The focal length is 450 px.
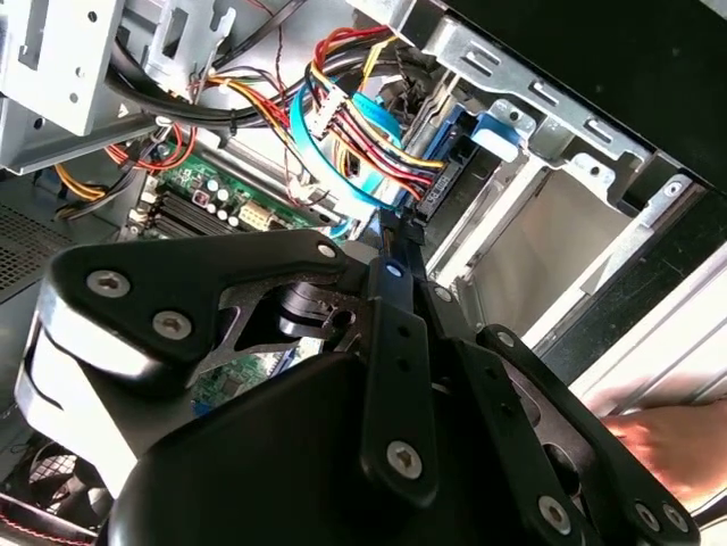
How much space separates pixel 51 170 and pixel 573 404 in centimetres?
40.4

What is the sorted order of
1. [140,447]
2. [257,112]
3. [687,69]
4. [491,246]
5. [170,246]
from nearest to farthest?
[140,447], [170,246], [687,69], [257,112], [491,246]

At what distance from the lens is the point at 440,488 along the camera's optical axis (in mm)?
71

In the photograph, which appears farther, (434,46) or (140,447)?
(434,46)

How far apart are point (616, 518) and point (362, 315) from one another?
0.062 meters

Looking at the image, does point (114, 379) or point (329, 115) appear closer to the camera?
point (114, 379)

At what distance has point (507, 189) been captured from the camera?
0.173 metres

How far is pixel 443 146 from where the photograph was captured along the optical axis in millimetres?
170

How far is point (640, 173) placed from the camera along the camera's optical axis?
151 mm

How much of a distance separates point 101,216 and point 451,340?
35.7 cm

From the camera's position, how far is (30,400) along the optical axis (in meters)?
0.082

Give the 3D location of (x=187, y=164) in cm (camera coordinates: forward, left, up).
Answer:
(33.0, 12.8, 7.8)

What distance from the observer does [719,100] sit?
0.133m

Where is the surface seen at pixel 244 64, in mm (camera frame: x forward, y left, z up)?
(302, 79, 139)

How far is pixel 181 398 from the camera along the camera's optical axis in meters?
0.073

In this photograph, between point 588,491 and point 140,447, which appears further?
point 588,491

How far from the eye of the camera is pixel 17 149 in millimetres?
195

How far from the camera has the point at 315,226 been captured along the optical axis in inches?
13.48

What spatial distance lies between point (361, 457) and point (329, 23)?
11.43 inches

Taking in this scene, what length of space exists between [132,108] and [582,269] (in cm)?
26.4

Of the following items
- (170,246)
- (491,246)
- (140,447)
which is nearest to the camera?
(140,447)

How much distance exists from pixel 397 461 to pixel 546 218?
0.243 meters

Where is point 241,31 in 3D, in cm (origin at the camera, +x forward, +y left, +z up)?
(29.6, 8.0, 15.8)
